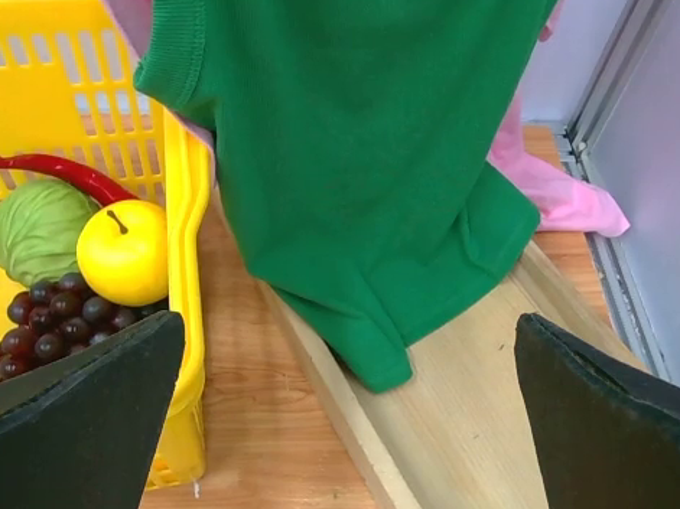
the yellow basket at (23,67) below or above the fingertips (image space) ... Above.
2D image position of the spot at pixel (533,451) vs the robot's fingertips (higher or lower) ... Lower.
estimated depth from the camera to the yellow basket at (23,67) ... 405 mm.
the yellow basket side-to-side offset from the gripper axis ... 247 mm left.
